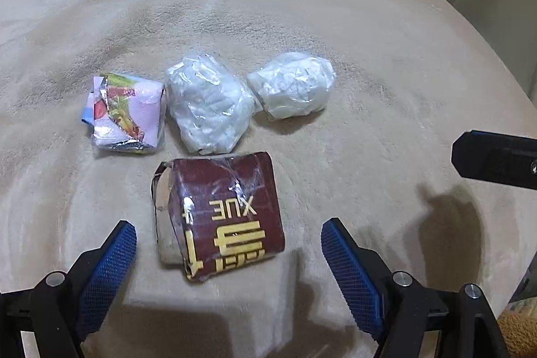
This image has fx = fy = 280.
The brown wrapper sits 12.0cm from the camera.
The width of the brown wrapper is 5.9cm.
